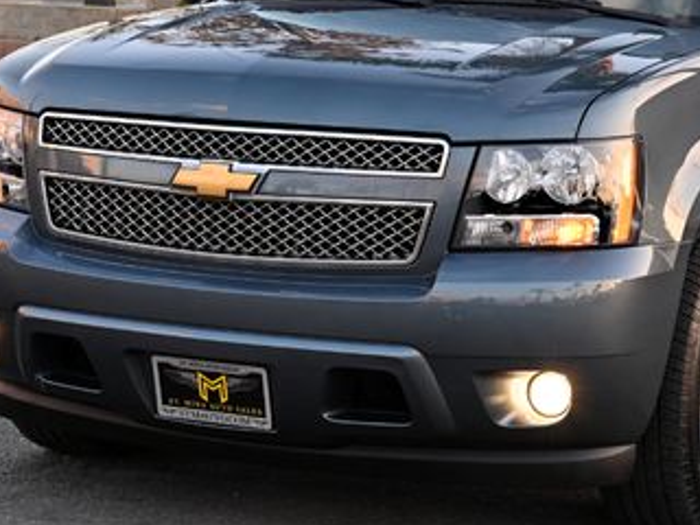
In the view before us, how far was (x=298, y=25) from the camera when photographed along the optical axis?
6279 mm

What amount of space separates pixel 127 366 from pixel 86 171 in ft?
1.74

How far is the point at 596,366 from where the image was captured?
17.8ft

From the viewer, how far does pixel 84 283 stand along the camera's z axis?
5691mm

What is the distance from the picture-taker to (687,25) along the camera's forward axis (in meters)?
6.42

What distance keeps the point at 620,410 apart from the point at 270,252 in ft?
3.11

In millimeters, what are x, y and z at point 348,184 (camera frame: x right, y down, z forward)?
(-3, -189, 5462)

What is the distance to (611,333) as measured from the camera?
5.42 meters

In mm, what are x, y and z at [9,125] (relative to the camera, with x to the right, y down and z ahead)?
(-910, -367, 6050)

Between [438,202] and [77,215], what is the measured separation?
1.02m

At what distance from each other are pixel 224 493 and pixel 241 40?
1.30 metres

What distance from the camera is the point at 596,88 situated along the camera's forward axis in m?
5.54

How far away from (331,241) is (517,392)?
585 mm

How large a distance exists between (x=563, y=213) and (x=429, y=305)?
40 cm

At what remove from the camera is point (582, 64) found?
572 cm

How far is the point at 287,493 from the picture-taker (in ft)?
21.0

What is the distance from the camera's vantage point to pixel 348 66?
5663mm

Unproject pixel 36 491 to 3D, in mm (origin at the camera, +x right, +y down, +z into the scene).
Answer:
(-884, 644, 6405)
